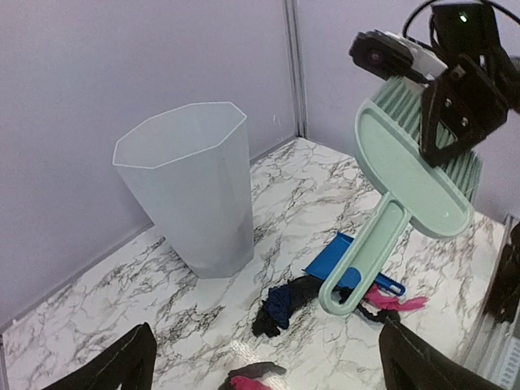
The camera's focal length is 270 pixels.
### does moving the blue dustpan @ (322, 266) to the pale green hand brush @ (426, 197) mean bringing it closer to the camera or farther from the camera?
closer

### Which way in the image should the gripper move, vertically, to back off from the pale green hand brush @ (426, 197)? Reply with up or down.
down

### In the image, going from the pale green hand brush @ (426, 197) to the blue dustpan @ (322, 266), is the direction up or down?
down

